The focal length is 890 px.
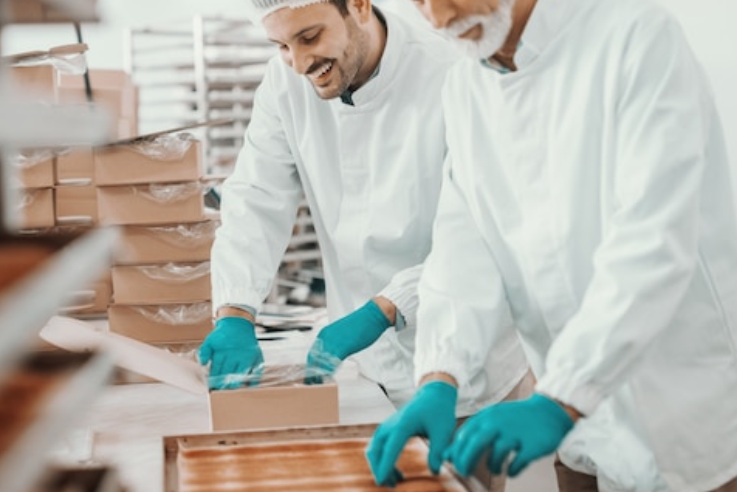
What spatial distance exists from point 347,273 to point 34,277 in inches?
56.6

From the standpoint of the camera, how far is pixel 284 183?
7.55 feet

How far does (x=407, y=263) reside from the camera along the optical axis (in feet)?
6.82

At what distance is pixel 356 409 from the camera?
1.89 meters

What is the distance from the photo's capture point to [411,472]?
1334 mm

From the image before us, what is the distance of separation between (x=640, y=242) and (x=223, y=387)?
33.9 inches

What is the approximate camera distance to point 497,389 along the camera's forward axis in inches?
76.9

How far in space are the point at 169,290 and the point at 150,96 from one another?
7292 mm

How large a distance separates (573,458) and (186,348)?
131 cm

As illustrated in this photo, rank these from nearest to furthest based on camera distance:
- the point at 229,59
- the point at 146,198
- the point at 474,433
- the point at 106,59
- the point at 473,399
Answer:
the point at 474,433
the point at 473,399
the point at 146,198
the point at 229,59
the point at 106,59

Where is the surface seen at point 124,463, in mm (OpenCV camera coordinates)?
(-427, 381, 1561)

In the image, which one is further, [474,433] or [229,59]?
[229,59]

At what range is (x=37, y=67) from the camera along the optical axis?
275cm

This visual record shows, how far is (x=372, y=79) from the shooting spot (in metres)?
2.02

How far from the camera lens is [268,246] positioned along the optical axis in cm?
224

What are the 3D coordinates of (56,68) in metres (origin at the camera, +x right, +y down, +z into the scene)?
(-0.99, -0.56, 2.79)

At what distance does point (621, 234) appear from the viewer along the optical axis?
1.25 meters

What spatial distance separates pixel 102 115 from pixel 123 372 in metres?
1.27

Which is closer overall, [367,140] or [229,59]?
[367,140]

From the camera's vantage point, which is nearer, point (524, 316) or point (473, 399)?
point (524, 316)

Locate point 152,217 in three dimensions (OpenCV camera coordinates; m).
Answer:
(-0.63, -0.08, 2.57)

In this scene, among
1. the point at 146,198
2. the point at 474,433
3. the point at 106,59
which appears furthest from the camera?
the point at 106,59

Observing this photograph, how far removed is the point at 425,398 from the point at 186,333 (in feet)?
4.20
